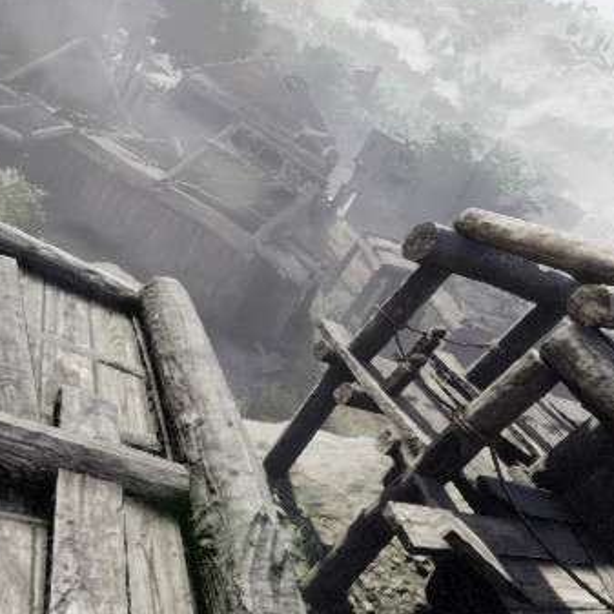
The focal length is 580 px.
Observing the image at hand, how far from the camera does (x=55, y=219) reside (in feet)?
74.3

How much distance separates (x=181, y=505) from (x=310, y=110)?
4842 cm

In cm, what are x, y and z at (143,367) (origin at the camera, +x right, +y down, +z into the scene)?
(-136, 48, 469)

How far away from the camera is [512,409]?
6392mm

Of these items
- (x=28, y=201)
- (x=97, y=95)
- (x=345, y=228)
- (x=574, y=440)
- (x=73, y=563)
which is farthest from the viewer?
(x=345, y=228)

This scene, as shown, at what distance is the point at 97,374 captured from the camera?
4216 mm

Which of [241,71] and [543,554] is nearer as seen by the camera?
[543,554]

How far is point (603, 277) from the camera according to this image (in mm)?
6165

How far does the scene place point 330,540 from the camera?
908 centimetres

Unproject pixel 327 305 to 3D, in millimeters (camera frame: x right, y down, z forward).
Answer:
(910, -186, 31321)

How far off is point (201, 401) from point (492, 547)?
150 inches

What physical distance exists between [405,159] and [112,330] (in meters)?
39.5

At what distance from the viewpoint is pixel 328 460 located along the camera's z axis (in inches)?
440

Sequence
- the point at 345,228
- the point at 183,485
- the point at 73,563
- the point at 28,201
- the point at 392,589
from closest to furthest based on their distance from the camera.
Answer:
the point at 73,563, the point at 183,485, the point at 392,589, the point at 28,201, the point at 345,228

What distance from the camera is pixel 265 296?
26910 millimetres

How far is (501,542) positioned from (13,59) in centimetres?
4049

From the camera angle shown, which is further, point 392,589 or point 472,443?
point 392,589

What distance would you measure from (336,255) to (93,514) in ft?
129

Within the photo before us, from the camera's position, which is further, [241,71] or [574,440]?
[241,71]

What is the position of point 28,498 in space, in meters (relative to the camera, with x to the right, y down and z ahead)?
(-1.48, 1.01, 2.99)

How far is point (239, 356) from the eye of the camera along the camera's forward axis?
2190 cm

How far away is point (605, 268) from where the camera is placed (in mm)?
6148

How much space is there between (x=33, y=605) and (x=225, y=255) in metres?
20.1
